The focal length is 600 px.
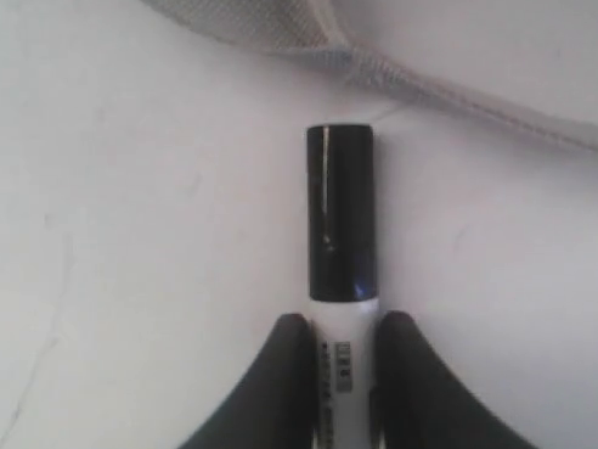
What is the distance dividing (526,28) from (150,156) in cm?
8.0

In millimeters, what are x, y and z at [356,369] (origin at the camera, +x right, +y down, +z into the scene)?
(10, 26, 108)

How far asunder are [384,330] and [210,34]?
0.065 metres

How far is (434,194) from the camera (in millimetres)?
121

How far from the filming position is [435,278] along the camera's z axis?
123 millimetres

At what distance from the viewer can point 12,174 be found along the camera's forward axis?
133mm

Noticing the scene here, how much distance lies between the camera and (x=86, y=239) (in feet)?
0.433

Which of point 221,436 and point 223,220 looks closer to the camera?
point 221,436

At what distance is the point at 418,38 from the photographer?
0.117 m

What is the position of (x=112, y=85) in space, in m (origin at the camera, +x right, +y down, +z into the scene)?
(-0.039, -0.029, 0.127)

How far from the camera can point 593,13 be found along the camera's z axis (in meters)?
0.112

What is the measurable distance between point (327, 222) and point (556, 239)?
4.7 centimetres

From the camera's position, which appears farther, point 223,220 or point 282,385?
point 223,220

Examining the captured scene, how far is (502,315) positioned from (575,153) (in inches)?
1.40

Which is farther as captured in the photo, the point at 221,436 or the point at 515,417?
the point at 515,417

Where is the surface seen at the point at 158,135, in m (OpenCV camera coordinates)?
(-0.029, -0.019, 0.127)

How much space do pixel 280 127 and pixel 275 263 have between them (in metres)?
0.029

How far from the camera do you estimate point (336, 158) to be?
0.358 feet

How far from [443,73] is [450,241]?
0.034 meters

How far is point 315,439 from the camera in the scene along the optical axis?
109mm

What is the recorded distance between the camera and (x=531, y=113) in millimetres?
116
